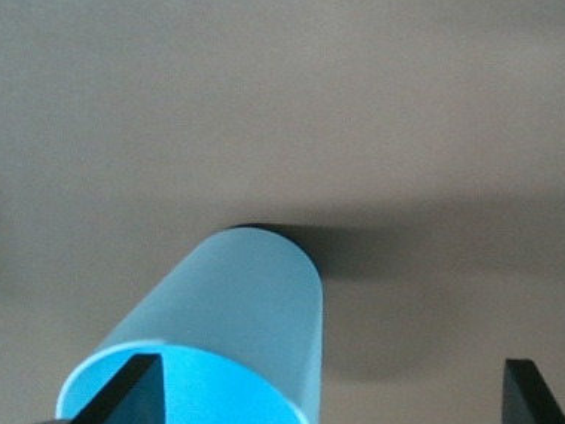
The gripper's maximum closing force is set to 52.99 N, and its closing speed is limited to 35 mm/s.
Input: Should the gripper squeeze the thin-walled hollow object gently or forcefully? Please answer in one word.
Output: Gently
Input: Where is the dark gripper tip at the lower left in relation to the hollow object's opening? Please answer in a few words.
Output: In front of the opening
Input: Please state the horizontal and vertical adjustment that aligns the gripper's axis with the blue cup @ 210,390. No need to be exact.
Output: 2 inches left, 1 inch down
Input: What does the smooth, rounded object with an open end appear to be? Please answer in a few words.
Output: A blue cup
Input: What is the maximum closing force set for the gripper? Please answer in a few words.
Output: 52.99 N
